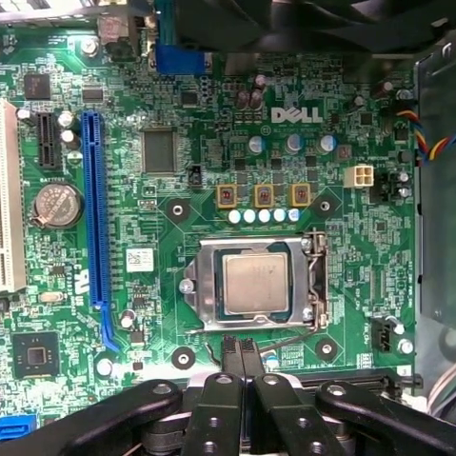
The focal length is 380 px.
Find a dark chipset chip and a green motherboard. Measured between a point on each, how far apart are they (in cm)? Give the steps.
Dark chipset chip: at (36, 82), depth ≈ 17.8 cm
Green motherboard: at (246, 201), depth ≈ 19.1 cm
Gap across the image ≈ 11.5 cm
Depth gap = 19.1 − 17.8 = 1.3 cm
Total distance = √(gap across the image² + depth gap²) = √(11.5² + 1.3²) = 11.6 cm
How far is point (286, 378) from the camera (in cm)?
12.0
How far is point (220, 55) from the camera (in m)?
0.185
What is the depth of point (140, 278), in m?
0.188
